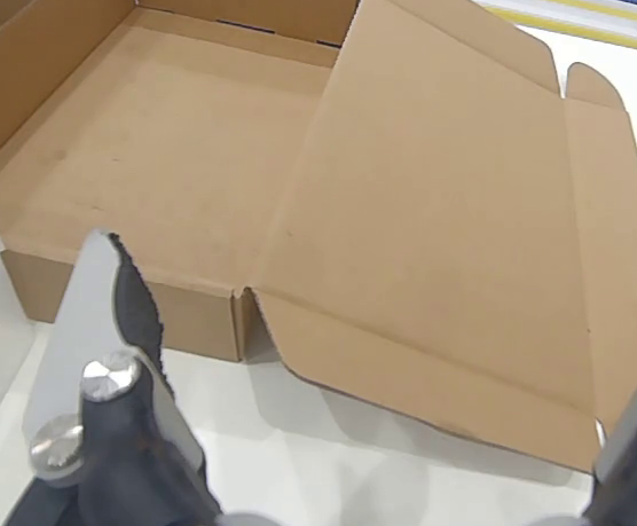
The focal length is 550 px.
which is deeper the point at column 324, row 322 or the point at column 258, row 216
the point at column 258, row 216
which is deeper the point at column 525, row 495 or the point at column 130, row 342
the point at column 525, row 495
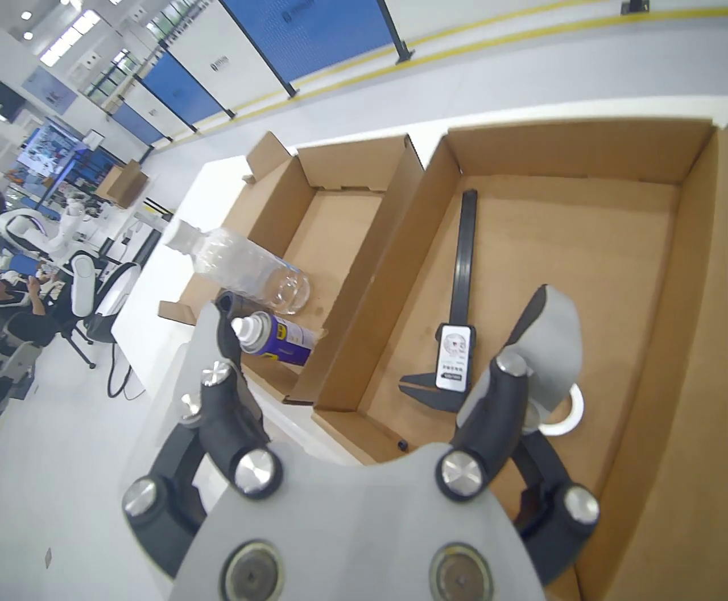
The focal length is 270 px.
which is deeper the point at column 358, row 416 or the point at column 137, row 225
the point at column 137, row 225
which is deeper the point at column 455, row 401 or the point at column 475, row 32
the point at column 475, row 32
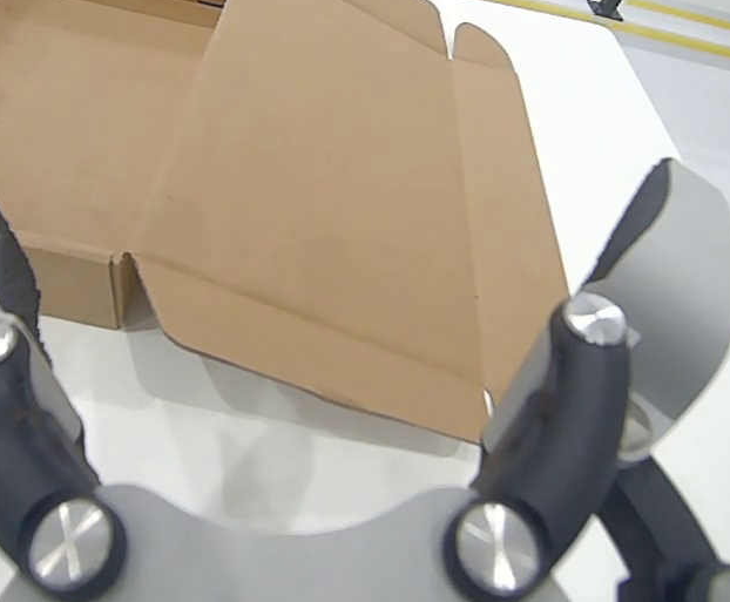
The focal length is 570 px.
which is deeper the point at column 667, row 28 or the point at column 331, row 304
the point at column 667, row 28
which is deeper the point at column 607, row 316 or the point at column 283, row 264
the point at column 283, row 264
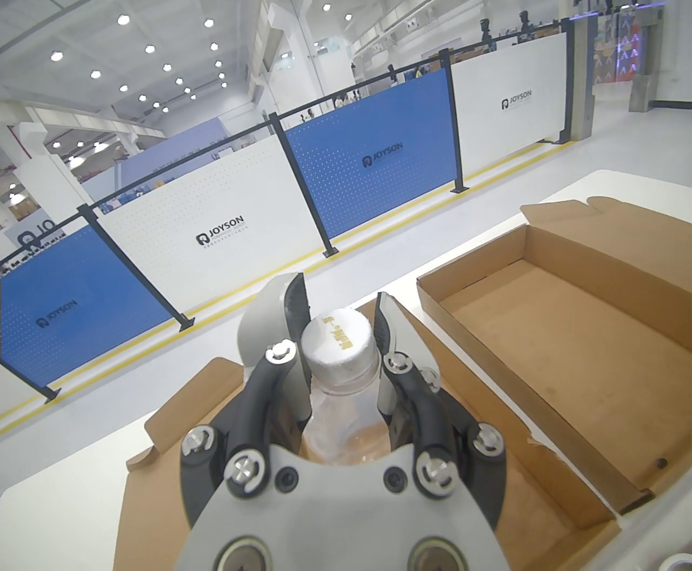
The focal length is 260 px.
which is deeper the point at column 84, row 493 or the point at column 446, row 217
the point at column 446, row 217
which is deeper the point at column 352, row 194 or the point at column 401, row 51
the point at column 401, row 51
